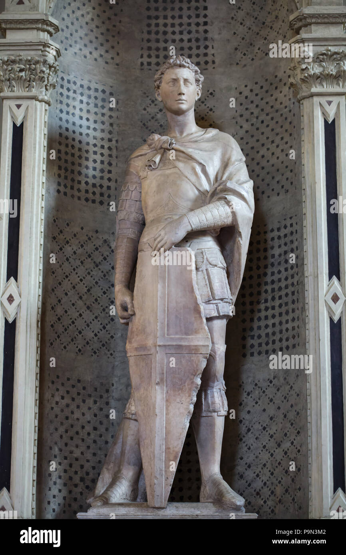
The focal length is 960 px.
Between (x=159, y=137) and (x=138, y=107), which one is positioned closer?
(x=159, y=137)

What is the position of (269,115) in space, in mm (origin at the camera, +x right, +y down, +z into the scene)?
(992, -1663, 9805)

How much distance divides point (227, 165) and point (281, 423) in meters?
2.51

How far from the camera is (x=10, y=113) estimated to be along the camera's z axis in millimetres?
9094

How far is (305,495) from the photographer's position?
8.52 m

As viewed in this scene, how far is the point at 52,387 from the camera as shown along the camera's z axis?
29.8 ft

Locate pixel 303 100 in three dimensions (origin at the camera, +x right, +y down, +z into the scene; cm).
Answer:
(123, -168, 909)

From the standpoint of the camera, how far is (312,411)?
8.45 metres

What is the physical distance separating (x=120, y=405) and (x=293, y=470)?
6.22 feet

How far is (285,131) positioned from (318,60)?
85cm

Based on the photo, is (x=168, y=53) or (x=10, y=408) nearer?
(x=10, y=408)

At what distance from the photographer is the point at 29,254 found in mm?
8773

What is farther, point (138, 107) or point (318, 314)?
point (138, 107)

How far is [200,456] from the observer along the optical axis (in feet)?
26.8

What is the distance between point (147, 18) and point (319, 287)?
379 centimetres

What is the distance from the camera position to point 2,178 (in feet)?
29.3

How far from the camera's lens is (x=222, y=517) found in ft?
25.0

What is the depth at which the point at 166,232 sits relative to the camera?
8.05 m

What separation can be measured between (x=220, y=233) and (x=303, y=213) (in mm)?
878

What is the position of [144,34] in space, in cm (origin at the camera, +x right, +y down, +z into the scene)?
(-31, -264, 1041)

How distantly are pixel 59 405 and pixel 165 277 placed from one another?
205cm
